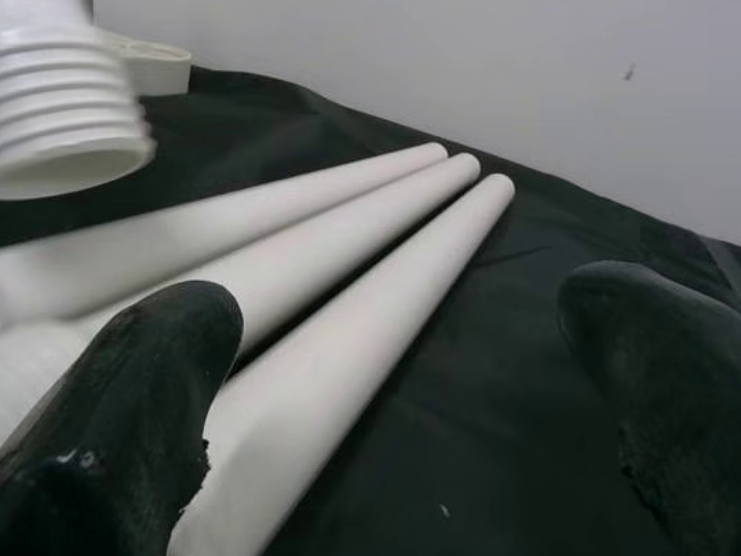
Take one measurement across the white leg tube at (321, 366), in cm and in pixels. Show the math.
Physical span ≈ 3.1 cm
Opposite edges: (283, 339), (368, 400)
Apparent span = √((368 - 283)² + (400 - 339)²) = 105 px
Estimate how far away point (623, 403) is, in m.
0.080
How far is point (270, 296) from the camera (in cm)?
18.5
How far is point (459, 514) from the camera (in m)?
0.154
